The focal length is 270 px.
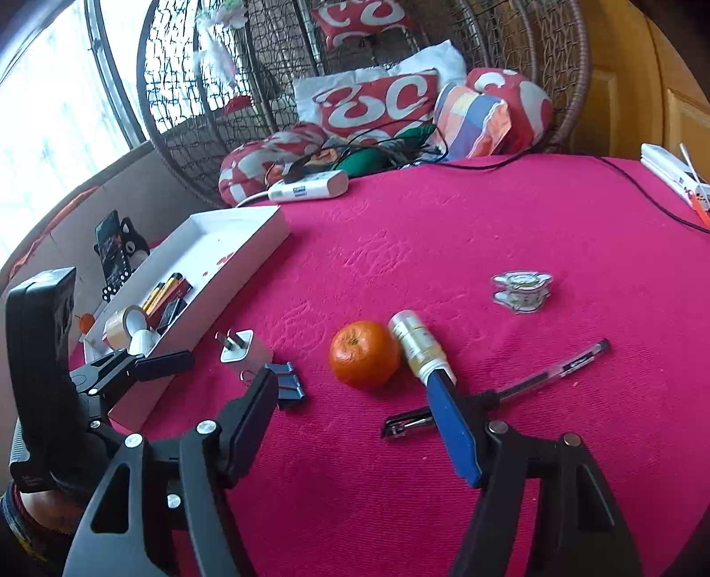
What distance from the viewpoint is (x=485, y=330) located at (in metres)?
0.157

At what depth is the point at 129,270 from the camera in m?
0.370

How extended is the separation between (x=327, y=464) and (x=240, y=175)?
0.524 metres

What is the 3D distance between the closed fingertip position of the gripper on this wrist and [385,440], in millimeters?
43

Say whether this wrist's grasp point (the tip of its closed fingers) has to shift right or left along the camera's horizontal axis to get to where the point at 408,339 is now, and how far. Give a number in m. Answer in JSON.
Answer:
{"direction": "right", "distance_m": 0.030}

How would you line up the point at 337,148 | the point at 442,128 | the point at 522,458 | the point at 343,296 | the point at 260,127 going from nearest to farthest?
the point at 522,458, the point at 343,296, the point at 442,128, the point at 337,148, the point at 260,127

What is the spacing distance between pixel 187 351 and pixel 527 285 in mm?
258

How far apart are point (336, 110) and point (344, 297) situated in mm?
700

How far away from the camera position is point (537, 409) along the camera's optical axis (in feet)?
0.366

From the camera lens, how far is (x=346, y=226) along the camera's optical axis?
299 millimetres

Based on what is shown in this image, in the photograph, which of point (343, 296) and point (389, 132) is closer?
point (343, 296)

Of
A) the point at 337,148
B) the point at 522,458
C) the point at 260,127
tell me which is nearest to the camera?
the point at 522,458

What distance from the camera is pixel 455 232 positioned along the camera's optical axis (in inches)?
9.15

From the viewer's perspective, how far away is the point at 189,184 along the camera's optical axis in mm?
489

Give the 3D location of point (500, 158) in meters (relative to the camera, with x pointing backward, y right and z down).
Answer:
(-0.306, 0.209, -0.199)

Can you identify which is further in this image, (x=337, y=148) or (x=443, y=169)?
(x=337, y=148)

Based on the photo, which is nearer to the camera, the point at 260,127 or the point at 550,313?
the point at 550,313

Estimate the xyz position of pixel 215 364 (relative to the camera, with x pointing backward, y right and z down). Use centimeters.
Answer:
(-21.4, -11.9, 5.6)

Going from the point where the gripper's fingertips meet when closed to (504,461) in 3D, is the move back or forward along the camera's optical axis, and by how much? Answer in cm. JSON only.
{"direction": "back", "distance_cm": 7.1}

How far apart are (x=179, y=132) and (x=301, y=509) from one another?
781 mm

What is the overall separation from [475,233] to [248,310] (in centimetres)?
22.4

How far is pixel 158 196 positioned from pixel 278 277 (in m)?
0.645

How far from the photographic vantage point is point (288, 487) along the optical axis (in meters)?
0.127

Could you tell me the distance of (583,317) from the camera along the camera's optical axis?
13.2 cm

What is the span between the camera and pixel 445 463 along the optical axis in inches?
4.45

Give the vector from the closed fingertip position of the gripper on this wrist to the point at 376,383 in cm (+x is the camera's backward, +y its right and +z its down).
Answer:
(-1.6, 1.2, 0.9)

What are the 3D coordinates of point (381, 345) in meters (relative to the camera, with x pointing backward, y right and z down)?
(-0.143, 0.016, 0.024)
